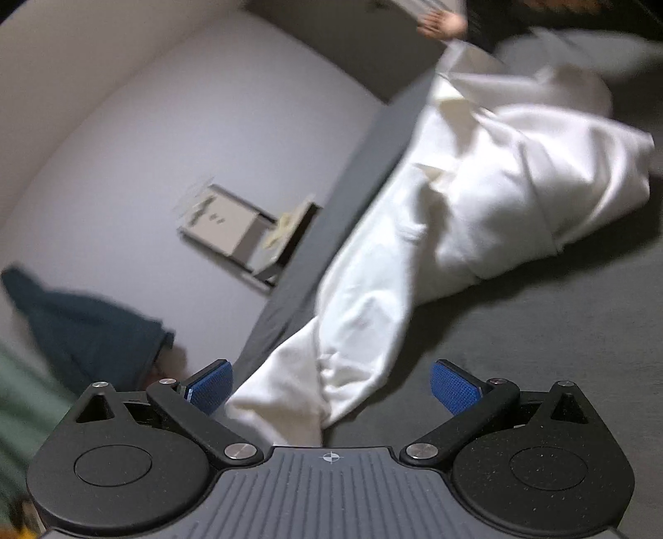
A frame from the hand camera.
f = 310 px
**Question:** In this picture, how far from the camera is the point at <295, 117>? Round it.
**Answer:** About 205 cm

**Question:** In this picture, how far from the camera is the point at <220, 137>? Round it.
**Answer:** About 177 cm

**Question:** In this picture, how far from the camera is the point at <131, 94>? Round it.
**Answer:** About 151 cm

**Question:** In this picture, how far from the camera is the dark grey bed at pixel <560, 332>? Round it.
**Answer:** About 12 cm

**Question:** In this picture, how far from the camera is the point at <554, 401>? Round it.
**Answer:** About 7 cm

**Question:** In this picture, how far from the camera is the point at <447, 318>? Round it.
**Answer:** About 20 cm

